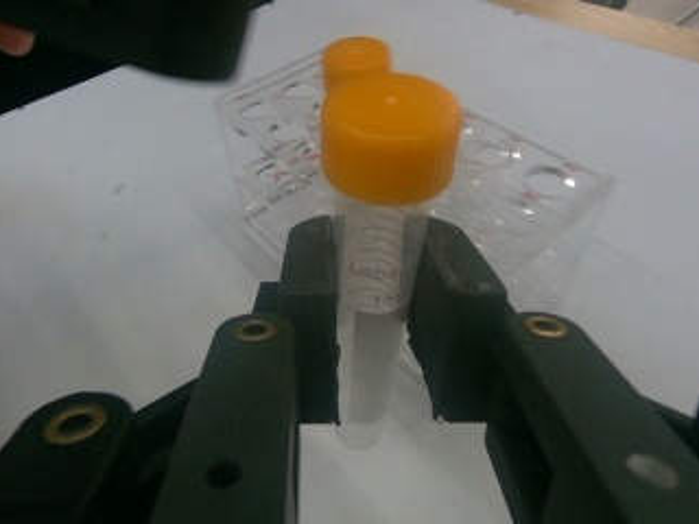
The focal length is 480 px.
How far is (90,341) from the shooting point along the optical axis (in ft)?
0.728

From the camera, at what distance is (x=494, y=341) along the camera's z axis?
0.080 m

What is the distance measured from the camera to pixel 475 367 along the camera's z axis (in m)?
0.081

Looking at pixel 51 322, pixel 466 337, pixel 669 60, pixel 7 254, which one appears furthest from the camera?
pixel 669 60

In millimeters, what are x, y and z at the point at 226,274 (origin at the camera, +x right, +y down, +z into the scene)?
(-64, 6, 245)

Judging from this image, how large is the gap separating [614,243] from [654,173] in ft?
0.218

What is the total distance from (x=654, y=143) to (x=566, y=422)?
0.302 m

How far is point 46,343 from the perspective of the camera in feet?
0.730

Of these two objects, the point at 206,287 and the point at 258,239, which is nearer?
the point at 206,287

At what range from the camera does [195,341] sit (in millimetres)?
220

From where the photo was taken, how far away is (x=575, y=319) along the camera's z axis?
21.7 centimetres

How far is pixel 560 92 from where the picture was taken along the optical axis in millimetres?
337

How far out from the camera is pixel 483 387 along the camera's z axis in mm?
83

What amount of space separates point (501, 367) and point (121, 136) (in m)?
0.331

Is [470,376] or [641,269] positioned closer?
[470,376]

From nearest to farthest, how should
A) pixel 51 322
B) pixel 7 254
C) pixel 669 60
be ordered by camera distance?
1. pixel 51 322
2. pixel 7 254
3. pixel 669 60

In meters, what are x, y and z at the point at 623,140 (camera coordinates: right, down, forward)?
(0.170, -0.075, 0.298)

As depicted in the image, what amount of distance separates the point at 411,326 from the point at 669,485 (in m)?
0.052

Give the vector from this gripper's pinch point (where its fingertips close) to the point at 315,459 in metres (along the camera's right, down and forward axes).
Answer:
(-0.019, 0.068, 0.070)

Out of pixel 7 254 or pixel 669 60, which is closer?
pixel 7 254

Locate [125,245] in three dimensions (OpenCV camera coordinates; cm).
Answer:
(-12.5, -0.9, 26.2)

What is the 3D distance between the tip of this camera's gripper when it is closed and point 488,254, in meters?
0.057

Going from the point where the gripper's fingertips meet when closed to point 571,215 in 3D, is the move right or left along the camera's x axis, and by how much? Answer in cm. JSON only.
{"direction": "right", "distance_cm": 6.9}

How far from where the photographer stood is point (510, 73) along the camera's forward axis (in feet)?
1.169

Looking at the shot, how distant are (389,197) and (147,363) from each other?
0.604ft

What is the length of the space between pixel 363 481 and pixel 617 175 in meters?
0.224

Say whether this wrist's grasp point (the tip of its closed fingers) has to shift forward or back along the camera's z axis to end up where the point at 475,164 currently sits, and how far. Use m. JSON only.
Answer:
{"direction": "forward", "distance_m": 0.071}
